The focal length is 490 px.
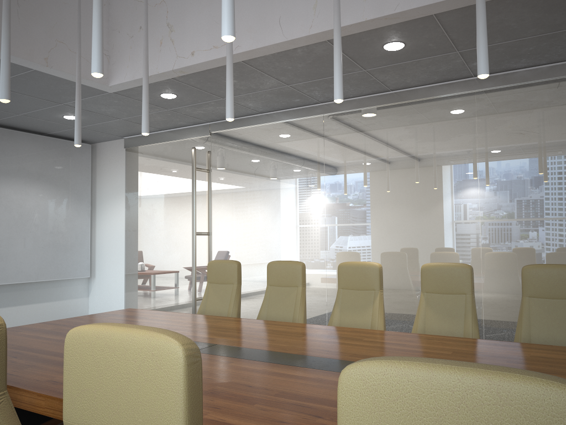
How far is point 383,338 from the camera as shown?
11.7 ft

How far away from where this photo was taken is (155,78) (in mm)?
5659

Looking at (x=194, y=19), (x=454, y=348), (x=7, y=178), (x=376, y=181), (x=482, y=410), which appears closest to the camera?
(x=482, y=410)

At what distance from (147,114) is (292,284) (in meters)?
2.17

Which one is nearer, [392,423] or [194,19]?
[392,423]

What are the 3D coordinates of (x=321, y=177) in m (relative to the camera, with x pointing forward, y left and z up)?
(6.80, -0.53, 0.48)

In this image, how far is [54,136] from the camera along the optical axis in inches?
343

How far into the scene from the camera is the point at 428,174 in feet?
19.8

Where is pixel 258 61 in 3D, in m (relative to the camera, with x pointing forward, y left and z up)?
(5.19, 0.25, 1.59)

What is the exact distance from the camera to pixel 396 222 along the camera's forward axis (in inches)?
245

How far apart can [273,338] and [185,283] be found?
15.3 ft

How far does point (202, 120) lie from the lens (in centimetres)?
767

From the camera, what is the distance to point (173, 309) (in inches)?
319

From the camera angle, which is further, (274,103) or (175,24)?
(274,103)

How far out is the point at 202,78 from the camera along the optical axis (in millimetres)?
5714

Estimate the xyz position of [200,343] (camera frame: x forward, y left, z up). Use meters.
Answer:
(3.47, 0.58, -0.92)

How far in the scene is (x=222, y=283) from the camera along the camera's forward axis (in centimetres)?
538

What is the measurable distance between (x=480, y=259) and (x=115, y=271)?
20.6 ft

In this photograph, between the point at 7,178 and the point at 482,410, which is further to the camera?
the point at 7,178

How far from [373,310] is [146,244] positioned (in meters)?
5.18

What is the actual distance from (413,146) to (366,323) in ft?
8.76

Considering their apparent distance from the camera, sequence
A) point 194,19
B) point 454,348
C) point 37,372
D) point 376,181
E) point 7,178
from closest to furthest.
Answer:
point 37,372, point 454,348, point 194,19, point 376,181, point 7,178

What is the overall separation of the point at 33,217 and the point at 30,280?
1042mm
